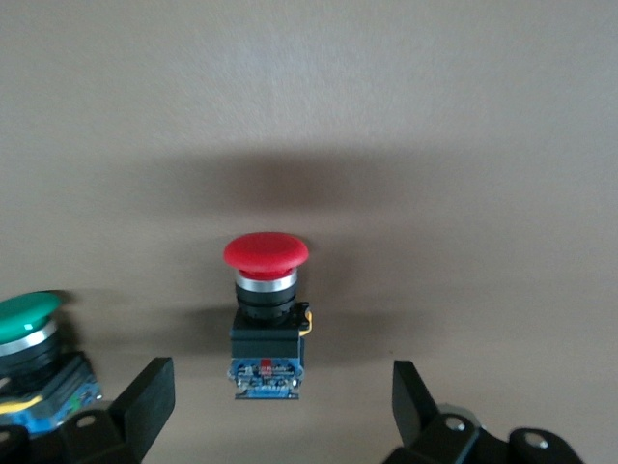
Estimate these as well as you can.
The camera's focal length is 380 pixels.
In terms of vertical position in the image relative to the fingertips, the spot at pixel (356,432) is further down.
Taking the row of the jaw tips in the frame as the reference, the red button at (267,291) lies above it.
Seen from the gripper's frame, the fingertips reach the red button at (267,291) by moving 0.4 in to the left, 1.3 in up and 0.5 in forward.
